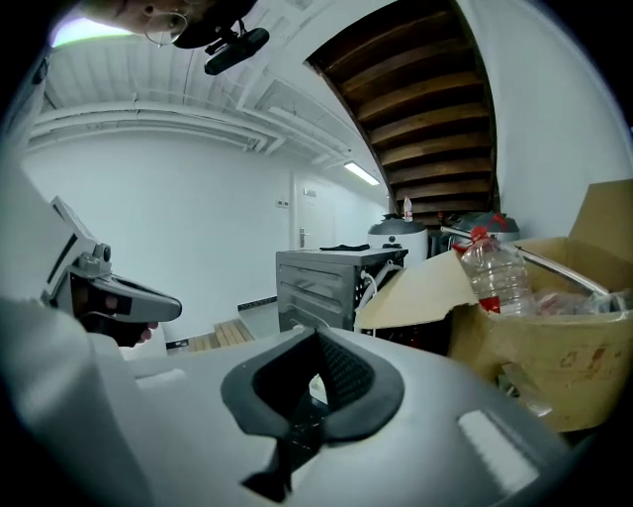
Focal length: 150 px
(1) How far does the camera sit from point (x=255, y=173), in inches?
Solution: 74.8in
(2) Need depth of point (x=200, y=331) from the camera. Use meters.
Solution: 1.451m
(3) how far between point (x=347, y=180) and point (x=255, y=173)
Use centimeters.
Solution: 230.0cm
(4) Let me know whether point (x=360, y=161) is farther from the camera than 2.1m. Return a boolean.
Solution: true
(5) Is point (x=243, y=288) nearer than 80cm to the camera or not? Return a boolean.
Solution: false
